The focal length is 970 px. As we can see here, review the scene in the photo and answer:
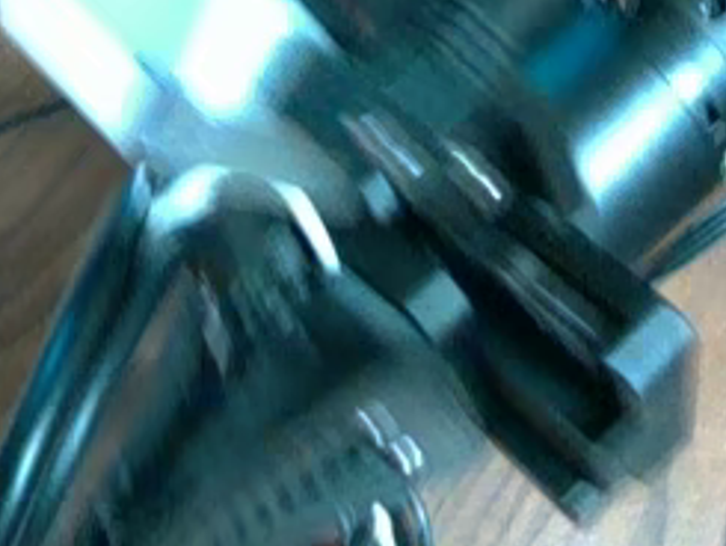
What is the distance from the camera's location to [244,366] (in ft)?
0.509

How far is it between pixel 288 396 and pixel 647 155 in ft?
0.233

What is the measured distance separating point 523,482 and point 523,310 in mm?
222

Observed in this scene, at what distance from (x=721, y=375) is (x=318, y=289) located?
0.921 feet

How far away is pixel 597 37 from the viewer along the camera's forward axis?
16.3 cm

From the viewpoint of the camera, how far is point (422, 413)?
0.517 ft

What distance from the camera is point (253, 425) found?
15.8cm

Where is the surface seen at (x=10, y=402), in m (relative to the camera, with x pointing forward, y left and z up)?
(0.341, 0.123, -0.044)

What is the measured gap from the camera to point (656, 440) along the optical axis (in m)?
0.155

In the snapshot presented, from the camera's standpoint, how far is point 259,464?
16.1cm

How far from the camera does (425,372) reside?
0.497ft

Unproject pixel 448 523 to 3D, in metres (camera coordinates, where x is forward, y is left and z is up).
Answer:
(0.351, -0.030, -0.088)

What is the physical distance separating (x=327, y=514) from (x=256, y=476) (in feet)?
0.053

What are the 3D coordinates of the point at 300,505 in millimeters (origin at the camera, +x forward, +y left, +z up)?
(168, 11, -39)

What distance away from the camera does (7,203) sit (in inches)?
14.34

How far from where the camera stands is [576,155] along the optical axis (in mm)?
156
